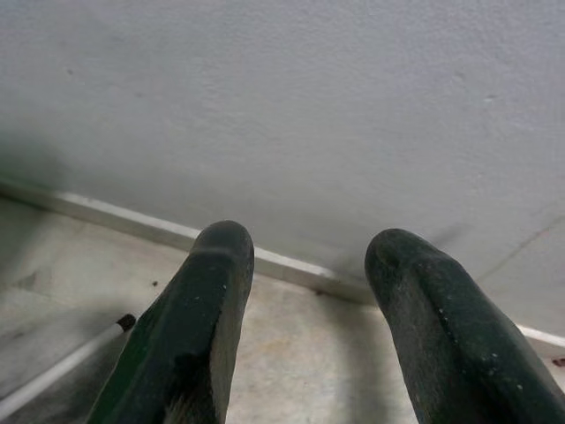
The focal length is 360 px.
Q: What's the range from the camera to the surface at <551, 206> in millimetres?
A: 416 mm
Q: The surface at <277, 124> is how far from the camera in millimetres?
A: 416 mm
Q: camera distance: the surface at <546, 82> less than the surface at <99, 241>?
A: yes
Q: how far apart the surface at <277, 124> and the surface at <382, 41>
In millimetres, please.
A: 151 mm
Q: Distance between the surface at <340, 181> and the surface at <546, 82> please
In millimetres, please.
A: 237 mm
